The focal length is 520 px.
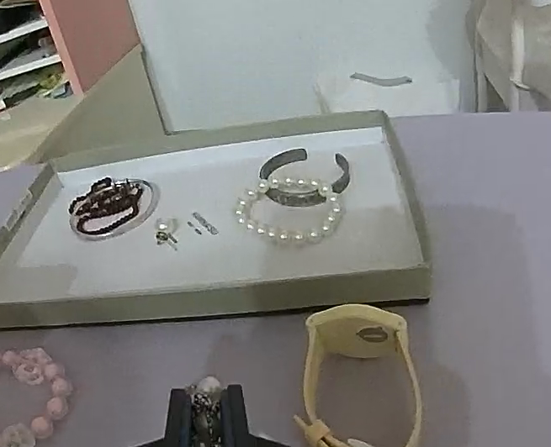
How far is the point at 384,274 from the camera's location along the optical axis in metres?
0.26

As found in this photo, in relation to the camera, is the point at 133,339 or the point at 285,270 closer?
the point at 133,339

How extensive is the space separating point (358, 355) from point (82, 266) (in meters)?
0.20

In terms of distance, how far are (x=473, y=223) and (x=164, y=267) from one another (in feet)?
0.66

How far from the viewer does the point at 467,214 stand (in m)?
0.33

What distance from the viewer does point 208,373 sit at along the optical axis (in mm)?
255

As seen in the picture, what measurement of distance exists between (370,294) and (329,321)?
0.153 ft

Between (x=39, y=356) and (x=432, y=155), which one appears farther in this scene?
(x=432, y=155)

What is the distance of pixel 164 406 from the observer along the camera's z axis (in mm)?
242

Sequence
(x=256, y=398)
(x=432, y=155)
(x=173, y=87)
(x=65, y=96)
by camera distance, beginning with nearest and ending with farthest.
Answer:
(x=256, y=398)
(x=432, y=155)
(x=65, y=96)
(x=173, y=87)

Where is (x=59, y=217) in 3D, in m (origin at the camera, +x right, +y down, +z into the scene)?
(-0.177, -0.007, 0.401)

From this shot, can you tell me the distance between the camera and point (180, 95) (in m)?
0.95

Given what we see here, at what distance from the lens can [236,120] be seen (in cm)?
97.1

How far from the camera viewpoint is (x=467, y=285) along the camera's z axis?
27.8 cm

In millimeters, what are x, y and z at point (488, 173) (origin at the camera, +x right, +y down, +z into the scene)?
(158, -39, 361)

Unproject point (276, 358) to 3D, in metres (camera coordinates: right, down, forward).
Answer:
(0.001, 0.068, 0.258)

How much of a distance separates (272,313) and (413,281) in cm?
7.9

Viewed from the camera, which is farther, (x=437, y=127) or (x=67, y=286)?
(x=437, y=127)

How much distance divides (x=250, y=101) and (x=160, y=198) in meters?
0.59

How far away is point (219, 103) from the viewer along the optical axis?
3.119ft

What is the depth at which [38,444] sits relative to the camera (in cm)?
22.8

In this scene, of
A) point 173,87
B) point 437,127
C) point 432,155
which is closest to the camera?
point 432,155

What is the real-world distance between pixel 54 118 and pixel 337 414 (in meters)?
0.57
